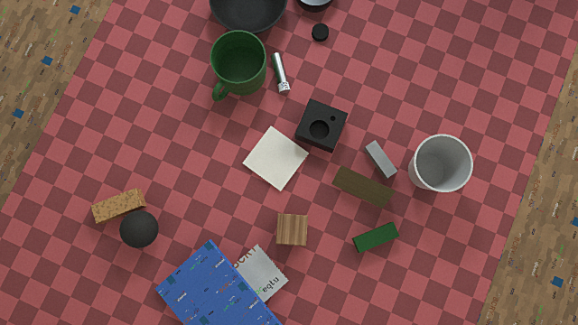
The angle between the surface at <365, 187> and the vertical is 29 deg.
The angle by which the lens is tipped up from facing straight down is 9 deg.
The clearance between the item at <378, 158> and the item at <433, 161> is 1.8 cm.
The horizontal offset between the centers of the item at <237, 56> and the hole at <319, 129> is 16.2 cm.
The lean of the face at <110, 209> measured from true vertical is 90 deg.
